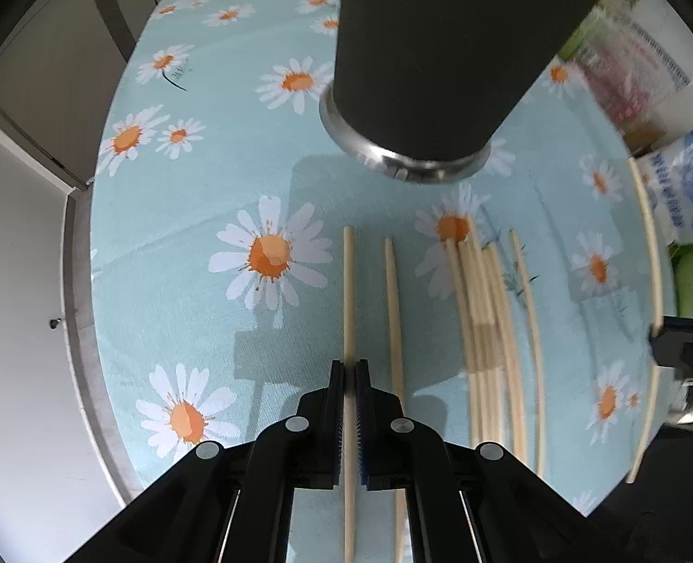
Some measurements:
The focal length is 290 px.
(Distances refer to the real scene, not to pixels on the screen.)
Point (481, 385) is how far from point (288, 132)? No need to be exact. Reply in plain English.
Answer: Going straight from point (288, 132) to point (481, 385) covers 7 in.
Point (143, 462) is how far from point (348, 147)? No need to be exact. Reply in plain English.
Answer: Going straight from point (348, 147) to point (143, 462) covers 9 in.
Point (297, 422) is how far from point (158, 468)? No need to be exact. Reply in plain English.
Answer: Going straight from point (158, 468) to point (297, 422) covers 5 in.
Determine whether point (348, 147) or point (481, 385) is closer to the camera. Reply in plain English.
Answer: Of point (348, 147) and point (481, 385), nearest the camera position is point (481, 385).
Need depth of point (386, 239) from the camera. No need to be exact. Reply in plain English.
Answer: In this image, the depth of point (386, 239) is roughly 6 in.
